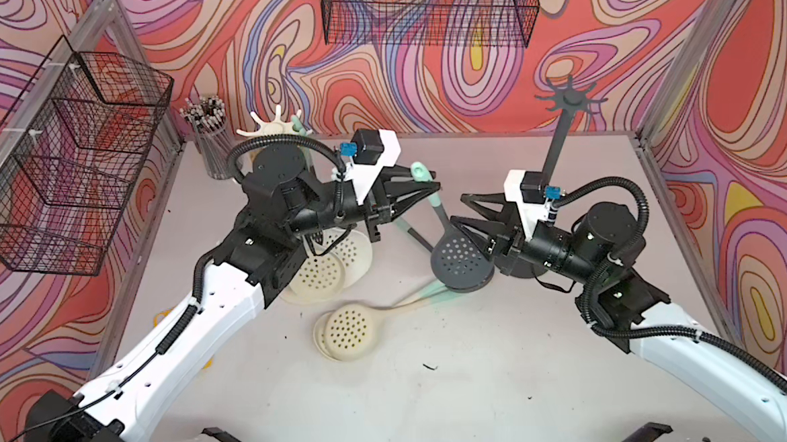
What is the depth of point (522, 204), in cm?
59.9
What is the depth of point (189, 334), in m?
0.467
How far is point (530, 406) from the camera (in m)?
0.827
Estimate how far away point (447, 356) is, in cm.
88.9
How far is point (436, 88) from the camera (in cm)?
116.5
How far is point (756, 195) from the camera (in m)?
0.893
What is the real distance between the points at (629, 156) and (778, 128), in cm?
37.8
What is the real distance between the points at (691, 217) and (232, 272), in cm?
100.9
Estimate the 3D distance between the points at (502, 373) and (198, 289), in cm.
58.5
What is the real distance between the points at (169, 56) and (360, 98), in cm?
43.1
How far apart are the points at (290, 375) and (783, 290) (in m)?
0.858
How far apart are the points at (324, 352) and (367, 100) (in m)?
0.599
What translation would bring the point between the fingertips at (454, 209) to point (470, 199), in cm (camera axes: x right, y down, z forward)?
2.2, -1.4, -0.1
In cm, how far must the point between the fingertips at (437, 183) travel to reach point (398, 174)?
5.5
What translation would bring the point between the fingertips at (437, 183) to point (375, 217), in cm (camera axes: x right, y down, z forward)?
-7.6, 3.9, -5.9
